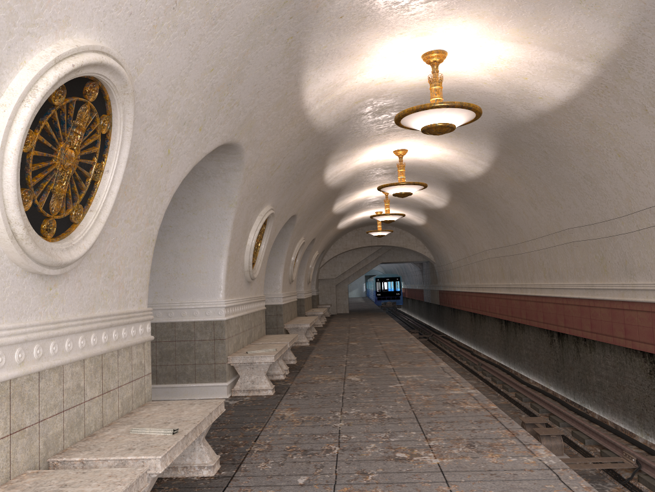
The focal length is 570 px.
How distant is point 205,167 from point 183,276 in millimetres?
1585

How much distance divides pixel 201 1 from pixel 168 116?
873mm

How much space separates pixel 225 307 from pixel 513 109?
15.8ft

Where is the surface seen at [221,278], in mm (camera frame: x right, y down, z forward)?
(-1355, 409, 7326)

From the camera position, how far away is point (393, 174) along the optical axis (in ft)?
46.0

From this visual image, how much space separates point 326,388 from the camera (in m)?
7.64

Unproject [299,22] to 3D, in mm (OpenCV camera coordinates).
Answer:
(-235, -1884, 4844)

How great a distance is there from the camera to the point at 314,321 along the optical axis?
14977 millimetres

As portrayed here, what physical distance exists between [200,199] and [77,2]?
14.4 ft

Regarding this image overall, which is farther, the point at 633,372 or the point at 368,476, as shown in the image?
the point at 633,372

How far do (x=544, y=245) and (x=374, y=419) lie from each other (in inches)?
275

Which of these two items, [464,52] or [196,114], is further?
[464,52]

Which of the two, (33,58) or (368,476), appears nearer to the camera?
(33,58)

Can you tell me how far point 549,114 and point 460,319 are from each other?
15038 mm

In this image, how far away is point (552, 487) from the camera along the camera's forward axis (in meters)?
3.72

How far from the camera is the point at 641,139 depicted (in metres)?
6.58

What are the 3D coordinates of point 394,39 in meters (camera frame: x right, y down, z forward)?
(0.72, -2.20, 6.14)

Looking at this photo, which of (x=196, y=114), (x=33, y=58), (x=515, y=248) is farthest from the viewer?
(x=515, y=248)

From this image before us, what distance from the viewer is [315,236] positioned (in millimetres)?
17682

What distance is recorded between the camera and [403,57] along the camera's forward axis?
21.9ft

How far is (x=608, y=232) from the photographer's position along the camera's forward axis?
27.9 feet

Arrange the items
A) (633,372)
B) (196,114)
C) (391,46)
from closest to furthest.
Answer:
(196,114), (391,46), (633,372)

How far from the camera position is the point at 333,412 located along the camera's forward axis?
617 cm
